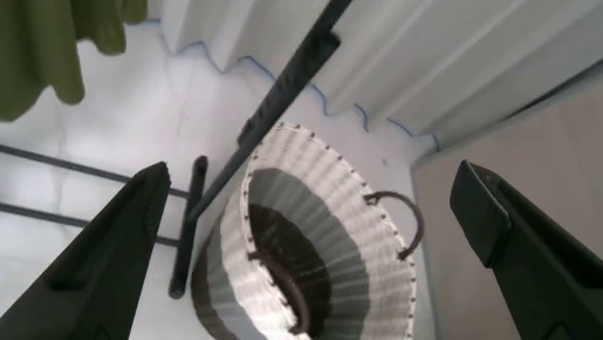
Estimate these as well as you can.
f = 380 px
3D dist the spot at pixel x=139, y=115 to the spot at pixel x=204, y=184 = 27.7cm
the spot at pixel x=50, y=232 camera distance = 86.7cm
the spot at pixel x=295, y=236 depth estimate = 101.7cm
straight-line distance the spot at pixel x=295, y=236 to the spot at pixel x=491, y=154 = 75.9cm
